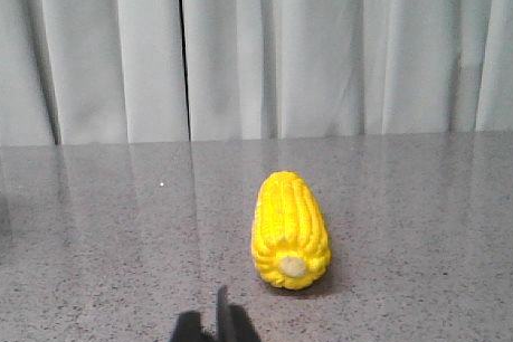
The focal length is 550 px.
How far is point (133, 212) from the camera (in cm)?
52.3
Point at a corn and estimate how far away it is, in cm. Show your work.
Location: (290, 233)
Edge pixels: (252, 230), (326, 230)
Size in pixels = 326 - 252 = 74 px
Physical size: about 5.0 cm
Depth = focal length * physical size / size in pixels = 550 * 5.0 / 74 = 37.2 cm
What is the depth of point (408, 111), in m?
0.745
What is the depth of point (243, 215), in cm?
50.1
